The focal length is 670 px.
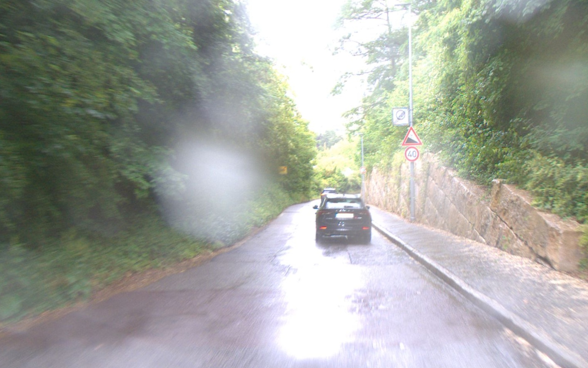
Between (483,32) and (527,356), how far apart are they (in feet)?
34.5

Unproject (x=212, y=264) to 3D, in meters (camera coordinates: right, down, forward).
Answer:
(-1.79, 1.68, 14.72)

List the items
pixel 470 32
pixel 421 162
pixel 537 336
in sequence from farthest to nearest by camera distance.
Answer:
pixel 421 162 > pixel 470 32 > pixel 537 336

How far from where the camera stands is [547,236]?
1119 cm

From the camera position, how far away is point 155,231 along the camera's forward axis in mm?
13727

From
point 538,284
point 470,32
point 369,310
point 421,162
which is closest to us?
point 369,310

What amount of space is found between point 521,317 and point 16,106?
6.94 meters

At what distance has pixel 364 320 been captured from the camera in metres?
7.92

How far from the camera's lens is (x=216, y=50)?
17.5 meters

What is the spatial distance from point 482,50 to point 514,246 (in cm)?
712

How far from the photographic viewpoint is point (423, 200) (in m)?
25.5

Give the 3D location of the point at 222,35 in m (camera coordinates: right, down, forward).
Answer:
(-1.88, -3.73, 17.68)

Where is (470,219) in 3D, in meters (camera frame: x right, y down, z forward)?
(4.65, 0.90, 17.53)

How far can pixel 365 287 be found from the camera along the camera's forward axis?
10.5 m

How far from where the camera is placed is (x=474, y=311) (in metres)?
8.54

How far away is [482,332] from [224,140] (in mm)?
15644

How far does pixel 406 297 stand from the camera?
9653 mm

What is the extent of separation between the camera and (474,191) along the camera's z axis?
17.4 m

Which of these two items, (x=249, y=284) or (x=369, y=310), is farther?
(x=249, y=284)

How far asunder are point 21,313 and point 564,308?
6.28m

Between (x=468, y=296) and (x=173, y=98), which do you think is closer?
(x=468, y=296)

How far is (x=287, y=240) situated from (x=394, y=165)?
581 inches

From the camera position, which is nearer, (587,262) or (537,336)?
(537,336)
